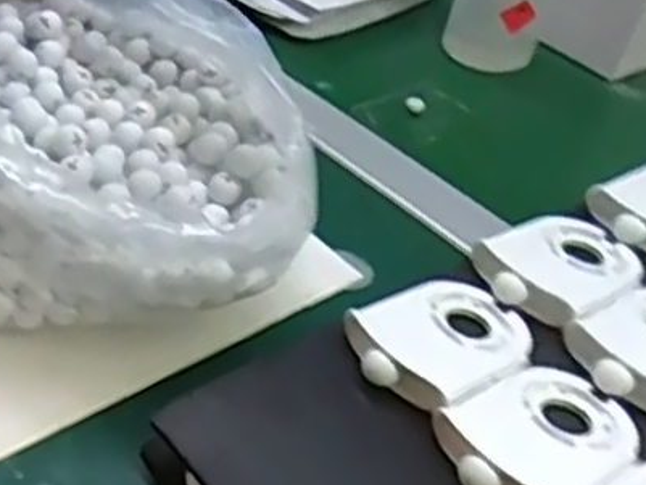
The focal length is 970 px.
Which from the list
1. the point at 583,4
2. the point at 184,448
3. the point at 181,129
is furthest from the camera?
the point at 583,4

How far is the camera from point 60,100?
492 mm

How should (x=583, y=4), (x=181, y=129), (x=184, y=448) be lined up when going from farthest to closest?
(x=583, y=4) > (x=181, y=129) > (x=184, y=448)

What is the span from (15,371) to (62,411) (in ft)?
0.10

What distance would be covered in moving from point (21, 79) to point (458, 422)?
276 mm

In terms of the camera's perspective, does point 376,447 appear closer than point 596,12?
Yes

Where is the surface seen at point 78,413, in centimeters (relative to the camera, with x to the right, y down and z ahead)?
(-11.1, 7.8, 42.9)

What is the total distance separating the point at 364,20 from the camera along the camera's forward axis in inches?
30.13

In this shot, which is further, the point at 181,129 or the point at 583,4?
the point at 583,4

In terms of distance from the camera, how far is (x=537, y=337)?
481 mm

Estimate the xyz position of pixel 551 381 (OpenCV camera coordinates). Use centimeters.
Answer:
(9.4, 6.0, 45.6)

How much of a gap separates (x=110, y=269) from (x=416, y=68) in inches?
18.87

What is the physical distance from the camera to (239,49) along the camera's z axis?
0.49 metres

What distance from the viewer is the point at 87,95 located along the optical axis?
50.3 cm

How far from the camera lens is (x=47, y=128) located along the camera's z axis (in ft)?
1.50

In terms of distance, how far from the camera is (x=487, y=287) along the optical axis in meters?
0.49

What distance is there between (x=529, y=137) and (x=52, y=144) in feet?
1.42

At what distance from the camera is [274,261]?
432 millimetres

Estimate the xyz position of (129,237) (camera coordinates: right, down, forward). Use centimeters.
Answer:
(-8.0, -0.2, 39.8)

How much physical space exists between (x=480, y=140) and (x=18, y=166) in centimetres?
46.6

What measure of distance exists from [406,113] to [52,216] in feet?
1.11

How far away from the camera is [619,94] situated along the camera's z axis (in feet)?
2.50
